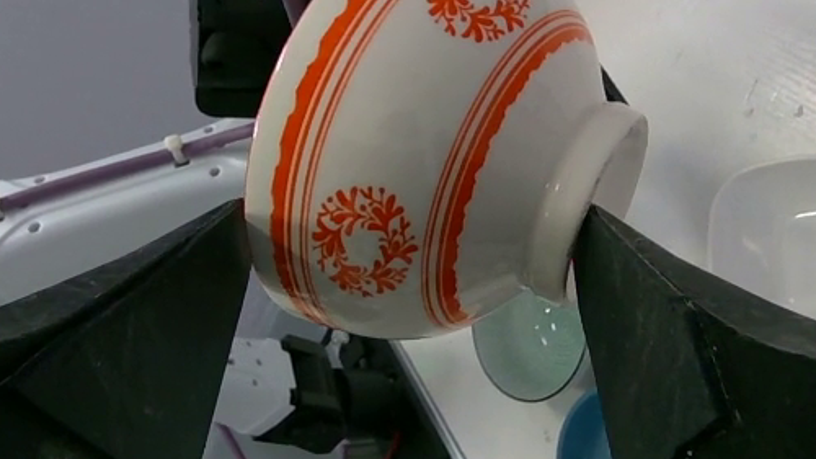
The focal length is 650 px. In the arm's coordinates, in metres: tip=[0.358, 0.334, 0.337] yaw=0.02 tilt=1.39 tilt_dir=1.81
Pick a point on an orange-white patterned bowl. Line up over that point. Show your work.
Orange-white patterned bowl: at (439, 139)
Going straight down, the gripper lands at: (408, 217)
Offset right in the image ≈ 0.030 m
Offset up in the image ≈ 0.005 m
Image right, in the arm's axes = (cos(yaw), sin(yaw)) = (cos(0.02), sin(0.02)) = (1.000, 0.020)
Image up, in the arm's axes = (-sin(yaw), cos(yaw)) = (-0.020, 1.000)
Move = offset right × image right + offset up × image up = 0.030 × (1.000, 0.020) + 0.005 × (-0.020, 1.000) = (0.030, 0.006) m
Goal = tip + move = (0.358, 0.334) + (0.030, 0.006) = (0.388, 0.340) m
Length of the move = √(0.030² + 0.006²) = 0.031 m
Lined up before moving (within 0.02 m)? 0.031 ≥ 0.02, so no
